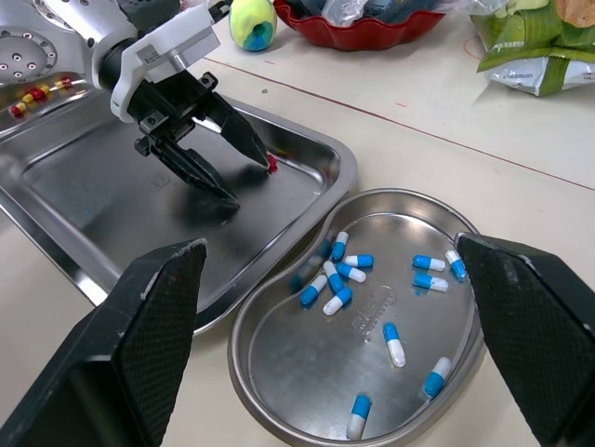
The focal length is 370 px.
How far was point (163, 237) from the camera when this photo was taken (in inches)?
10.65

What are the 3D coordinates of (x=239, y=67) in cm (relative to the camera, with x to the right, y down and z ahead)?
(-7.3, -19.3, 44.7)

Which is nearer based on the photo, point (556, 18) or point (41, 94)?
point (556, 18)

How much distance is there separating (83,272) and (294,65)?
0.334m

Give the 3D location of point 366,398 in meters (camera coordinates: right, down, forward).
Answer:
(0.034, 0.088, 0.182)

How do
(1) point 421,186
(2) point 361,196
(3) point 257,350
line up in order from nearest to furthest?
(3) point 257,350, (2) point 361,196, (1) point 421,186

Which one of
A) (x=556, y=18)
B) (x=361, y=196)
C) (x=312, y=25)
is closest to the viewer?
(x=361, y=196)

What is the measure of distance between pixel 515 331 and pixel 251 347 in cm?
15.1

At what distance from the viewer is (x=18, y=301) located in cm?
23.7

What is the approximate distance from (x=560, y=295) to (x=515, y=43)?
13.32 inches

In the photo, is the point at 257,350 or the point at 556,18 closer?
the point at 257,350

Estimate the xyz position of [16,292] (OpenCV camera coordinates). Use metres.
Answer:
(-0.190, 0.046, 0.242)

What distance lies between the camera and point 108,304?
0.211 feet

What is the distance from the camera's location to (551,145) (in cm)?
30.5

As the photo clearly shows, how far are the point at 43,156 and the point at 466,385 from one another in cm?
40.0

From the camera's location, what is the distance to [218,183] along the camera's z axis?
280mm

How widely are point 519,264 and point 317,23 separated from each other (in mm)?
422

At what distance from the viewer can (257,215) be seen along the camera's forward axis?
11.02 inches

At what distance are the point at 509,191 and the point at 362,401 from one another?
19.4 centimetres

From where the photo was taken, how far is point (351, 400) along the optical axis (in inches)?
7.23

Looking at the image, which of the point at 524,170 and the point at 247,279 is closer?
the point at 247,279

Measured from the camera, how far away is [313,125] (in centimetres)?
35.1

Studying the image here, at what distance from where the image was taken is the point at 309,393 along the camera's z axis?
186mm
